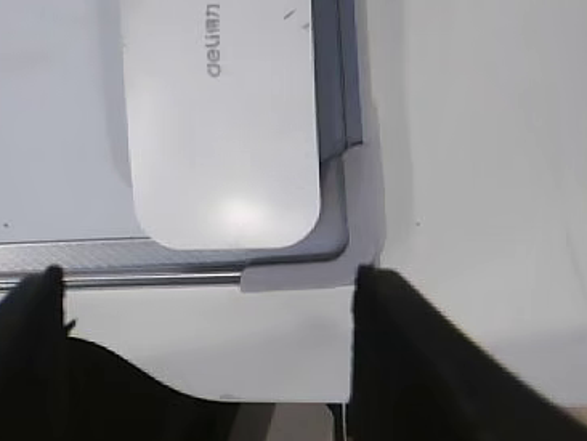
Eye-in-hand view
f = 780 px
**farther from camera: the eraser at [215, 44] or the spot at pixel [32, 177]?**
The spot at pixel [32, 177].

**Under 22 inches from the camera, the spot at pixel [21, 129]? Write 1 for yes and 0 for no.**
1

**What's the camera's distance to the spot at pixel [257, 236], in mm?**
252 millimeters.

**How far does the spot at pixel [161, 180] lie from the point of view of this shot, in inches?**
9.8 inches.

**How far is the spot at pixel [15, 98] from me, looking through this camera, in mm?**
281 millimeters.

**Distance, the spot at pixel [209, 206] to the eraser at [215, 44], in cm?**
5.1 centimeters.

